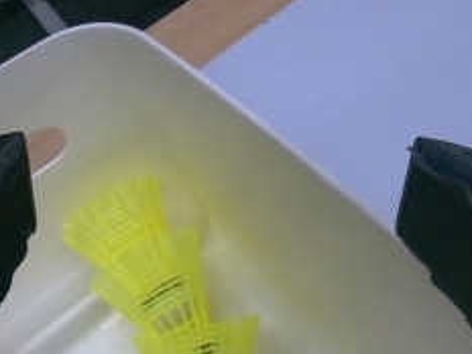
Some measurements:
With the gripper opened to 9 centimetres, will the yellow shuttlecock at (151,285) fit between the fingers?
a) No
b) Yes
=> b
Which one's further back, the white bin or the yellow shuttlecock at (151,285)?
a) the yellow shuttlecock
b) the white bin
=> a
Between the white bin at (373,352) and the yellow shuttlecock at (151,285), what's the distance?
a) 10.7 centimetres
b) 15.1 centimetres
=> a
